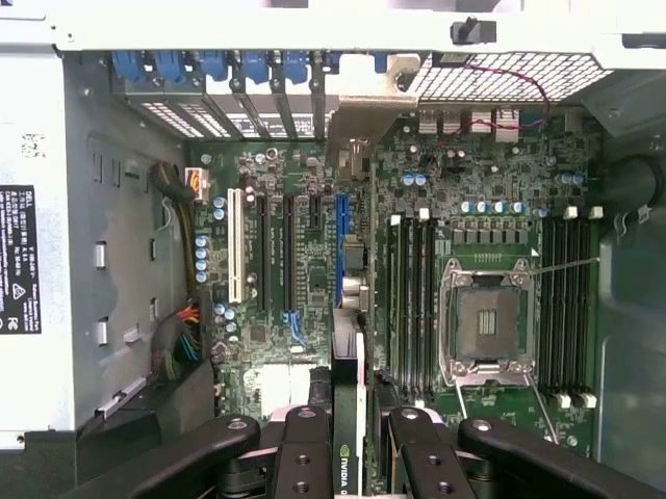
**Checking: how far is the spot at (536, 192) from the spot at (395, 220)? Give it in m. Just the number.**
0.119

**Locate the gpu with one point. Answer absent if you can't see it.**
(349, 364)

**I want to know how far the spot at (33, 415) is from the camera. Give it in m. Just the number.**
0.178

